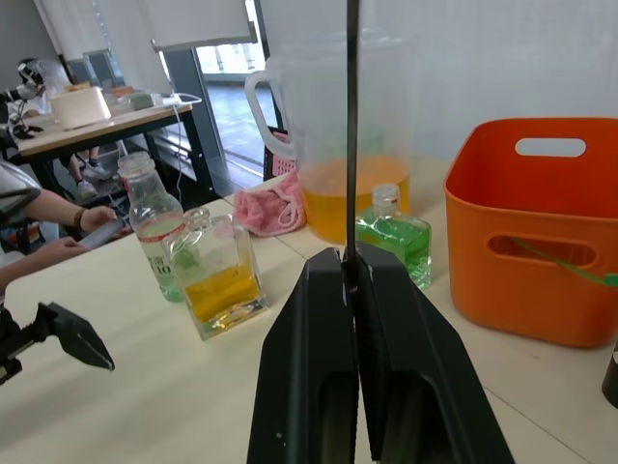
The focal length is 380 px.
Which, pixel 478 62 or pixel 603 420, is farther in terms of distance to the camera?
pixel 478 62

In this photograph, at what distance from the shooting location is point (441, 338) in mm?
65

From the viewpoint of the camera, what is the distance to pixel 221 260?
41.9 centimetres

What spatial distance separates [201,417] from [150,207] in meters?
0.24

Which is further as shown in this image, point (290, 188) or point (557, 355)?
point (290, 188)

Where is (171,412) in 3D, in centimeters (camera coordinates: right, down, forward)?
(-12.8, 17.3, 35.6)

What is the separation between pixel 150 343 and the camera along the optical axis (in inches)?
17.51

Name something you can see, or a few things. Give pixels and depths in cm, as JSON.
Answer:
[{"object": "square bottle", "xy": [220, 275], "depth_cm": 42.4}]

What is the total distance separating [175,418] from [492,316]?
0.32 meters

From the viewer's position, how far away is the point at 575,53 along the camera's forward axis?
0.61 meters

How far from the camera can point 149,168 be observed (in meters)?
0.44

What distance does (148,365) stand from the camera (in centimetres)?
41.4

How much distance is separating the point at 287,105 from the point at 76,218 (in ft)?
2.77

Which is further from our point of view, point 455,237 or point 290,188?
point 290,188

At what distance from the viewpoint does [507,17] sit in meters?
0.68

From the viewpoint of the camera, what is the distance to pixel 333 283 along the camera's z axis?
7.4 cm

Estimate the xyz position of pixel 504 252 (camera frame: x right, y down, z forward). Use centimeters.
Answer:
(17.8, 2.1, 33.9)

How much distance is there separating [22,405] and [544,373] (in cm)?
50.9
